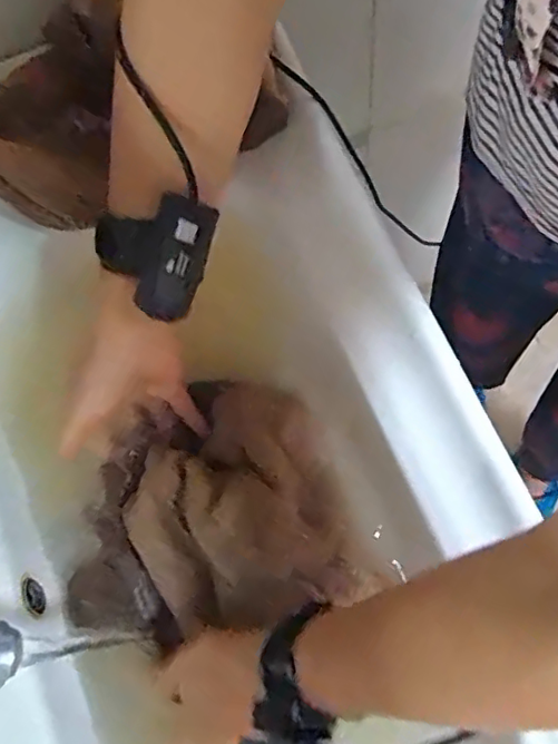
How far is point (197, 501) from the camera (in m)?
0.43
